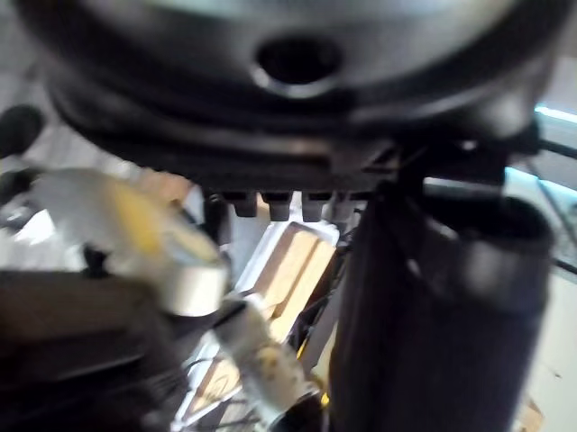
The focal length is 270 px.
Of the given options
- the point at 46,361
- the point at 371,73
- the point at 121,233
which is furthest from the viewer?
the point at 121,233

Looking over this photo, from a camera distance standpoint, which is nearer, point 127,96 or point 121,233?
point 127,96

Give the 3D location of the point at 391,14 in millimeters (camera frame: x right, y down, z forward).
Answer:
(12, -29, 36)

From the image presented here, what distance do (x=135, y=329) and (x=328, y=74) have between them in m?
0.138

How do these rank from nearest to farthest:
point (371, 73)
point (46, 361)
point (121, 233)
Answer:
point (371, 73) → point (46, 361) → point (121, 233)

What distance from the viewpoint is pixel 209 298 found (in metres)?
0.208

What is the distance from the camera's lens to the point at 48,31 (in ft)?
0.122

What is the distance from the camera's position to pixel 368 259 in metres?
0.062

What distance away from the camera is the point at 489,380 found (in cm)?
4.8

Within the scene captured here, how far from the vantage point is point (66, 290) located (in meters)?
0.125

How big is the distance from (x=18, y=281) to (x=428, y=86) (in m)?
0.170

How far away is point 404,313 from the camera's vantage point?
0.173 feet

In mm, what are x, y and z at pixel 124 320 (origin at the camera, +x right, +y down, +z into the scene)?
(-82, 42, 126)

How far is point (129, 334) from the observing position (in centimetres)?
12.3

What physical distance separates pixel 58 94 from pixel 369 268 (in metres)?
0.067

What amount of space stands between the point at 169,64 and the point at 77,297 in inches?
5.09

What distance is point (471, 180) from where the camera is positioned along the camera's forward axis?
0.163ft

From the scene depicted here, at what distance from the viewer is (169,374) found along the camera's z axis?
0.134 metres

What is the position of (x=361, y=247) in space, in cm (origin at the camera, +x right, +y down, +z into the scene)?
(1.5, 0.4, 6.7)

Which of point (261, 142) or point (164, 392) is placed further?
point (164, 392)

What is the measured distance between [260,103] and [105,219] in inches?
8.88

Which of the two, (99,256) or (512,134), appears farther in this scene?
(99,256)

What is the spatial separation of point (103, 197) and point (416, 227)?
0.257m
